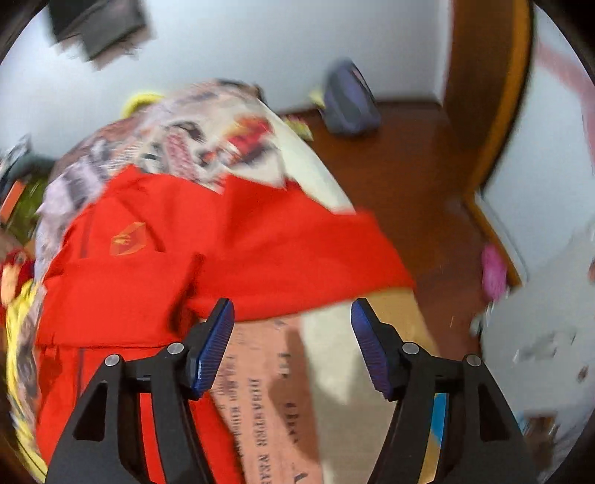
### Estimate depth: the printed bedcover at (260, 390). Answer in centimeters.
Around 16.6 centimeters

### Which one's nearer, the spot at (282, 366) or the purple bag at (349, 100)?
The spot at (282, 366)

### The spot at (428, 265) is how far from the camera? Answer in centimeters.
Around 74.7 centimeters

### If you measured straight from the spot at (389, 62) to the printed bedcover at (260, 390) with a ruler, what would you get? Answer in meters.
Around 1.739 meters

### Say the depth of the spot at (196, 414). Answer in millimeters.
Around 153 millimeters

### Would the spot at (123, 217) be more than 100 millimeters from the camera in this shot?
Yes

